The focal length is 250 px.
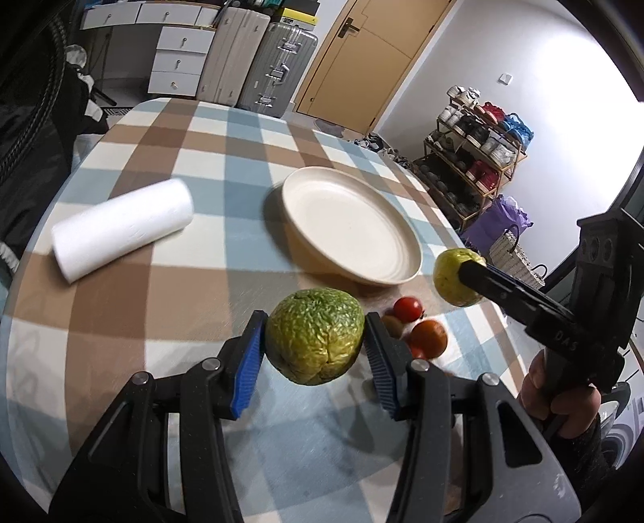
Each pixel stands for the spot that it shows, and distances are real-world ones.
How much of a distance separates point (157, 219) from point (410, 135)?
7.824ft

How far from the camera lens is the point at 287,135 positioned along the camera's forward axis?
43.6 cm

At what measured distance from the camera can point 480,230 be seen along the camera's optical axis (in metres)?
1.252

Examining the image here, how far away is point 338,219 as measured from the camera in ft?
1.013

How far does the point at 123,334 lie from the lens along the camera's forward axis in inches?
4.82

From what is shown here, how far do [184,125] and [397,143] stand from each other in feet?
7.509

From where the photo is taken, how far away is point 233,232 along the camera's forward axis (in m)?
0.225

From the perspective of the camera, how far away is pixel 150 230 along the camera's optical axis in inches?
6.20

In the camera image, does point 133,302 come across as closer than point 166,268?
Yes

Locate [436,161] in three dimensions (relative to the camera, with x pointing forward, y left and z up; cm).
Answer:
(166.0, -94.1, 70.8)

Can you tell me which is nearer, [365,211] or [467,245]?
[365,211]

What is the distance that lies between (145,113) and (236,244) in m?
0.327

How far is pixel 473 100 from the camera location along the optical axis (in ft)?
3.904

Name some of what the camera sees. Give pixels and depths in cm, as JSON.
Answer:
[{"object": "guava", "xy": [452, 277], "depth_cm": 15.3}, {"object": "rough green fruit", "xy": [315, 336], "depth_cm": 9.5}, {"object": "white paper towel roll", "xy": [120, 227], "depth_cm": 13.5}, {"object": "empty cream plate", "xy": [350, 225], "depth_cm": 31.3}, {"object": "shelf rack", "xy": [478, 160], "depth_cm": 124.8}]

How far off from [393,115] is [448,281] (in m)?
2.595

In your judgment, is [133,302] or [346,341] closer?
[346,341]

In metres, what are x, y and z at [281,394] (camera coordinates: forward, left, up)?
(0.149, 0.023, -0.098)

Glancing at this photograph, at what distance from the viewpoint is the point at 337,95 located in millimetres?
1975
